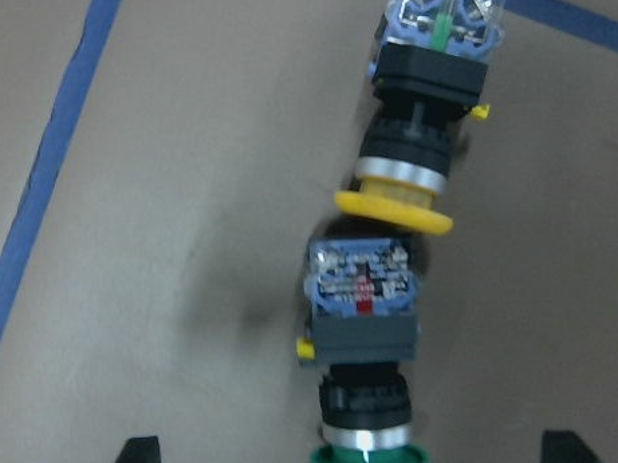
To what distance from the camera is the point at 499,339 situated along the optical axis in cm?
22.4

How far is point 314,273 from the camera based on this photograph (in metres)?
0.20

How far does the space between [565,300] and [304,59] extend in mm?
126

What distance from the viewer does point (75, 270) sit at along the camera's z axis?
220 millimetres

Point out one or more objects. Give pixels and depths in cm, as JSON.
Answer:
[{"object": "yellow-capped button", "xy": [414, 130], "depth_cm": 18.9}, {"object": "green-capped button", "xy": [363, 418], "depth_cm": 19.2}]

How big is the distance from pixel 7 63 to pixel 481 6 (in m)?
0.16

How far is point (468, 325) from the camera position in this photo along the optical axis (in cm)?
22.3

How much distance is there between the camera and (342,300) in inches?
7.59

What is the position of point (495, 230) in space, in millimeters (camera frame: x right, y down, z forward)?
(66, 0, 222)

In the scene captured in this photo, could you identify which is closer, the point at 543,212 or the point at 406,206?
the point at 406,206

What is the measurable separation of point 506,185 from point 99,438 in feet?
0.56

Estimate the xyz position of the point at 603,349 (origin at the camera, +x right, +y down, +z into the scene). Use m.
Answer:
(0.105, 0.042, 0.224)

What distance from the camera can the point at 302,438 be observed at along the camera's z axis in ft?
0.74

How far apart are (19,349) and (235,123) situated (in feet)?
0.37

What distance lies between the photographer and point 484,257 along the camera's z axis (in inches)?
8.74

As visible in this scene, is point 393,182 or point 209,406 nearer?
point 393,182

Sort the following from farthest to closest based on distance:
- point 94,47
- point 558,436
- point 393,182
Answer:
point 94,47 > point 393,182 > point 558,436

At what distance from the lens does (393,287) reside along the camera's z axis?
193 millimetres
